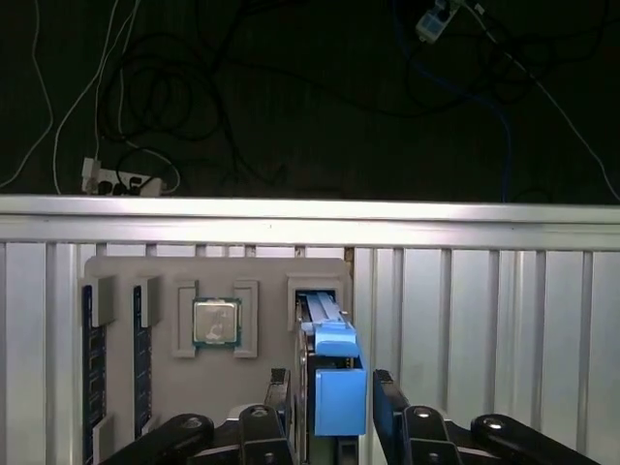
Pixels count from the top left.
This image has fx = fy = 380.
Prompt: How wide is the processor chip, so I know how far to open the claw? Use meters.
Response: 0.034 meters

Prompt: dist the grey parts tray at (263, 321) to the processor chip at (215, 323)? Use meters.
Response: 0.036 meters

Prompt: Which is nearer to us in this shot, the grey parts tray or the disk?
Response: The disk

